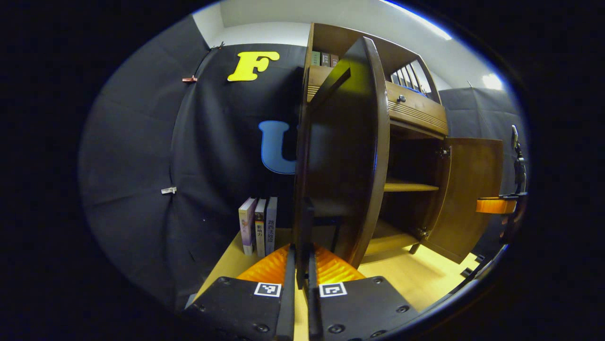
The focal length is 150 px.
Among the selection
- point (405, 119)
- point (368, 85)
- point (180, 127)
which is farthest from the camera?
point (180, 127)

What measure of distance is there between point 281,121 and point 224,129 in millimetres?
316

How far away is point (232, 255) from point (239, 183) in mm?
434

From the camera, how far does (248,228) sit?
1.677 ft

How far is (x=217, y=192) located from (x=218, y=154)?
24.2cm

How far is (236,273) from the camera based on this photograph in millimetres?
392

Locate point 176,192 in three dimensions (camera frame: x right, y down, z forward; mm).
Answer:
(-699, 123, 625)

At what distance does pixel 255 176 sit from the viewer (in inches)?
31.17

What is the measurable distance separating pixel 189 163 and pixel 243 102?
1.599 feet

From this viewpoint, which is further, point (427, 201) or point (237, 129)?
point (237, 129)

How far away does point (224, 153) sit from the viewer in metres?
0.735

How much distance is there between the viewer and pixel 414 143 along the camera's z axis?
0.572m

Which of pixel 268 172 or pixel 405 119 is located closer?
pixel 405 119

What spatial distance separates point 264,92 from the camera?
2.345 ft

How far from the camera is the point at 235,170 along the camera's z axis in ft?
2.510

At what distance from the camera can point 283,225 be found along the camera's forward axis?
848mm

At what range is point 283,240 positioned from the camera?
66.3 cm

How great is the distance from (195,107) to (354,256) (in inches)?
38.28

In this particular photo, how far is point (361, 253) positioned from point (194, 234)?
102.3cm

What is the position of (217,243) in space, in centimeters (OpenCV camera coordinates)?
(-56.6, 53.2, 80.5)

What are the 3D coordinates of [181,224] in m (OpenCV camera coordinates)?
(-0.718, 0.346, 0.649)

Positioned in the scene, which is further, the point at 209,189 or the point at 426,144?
the point at 209,189

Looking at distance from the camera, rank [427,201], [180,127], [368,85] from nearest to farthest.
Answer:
[368,85]
[427,201]
[180,127]
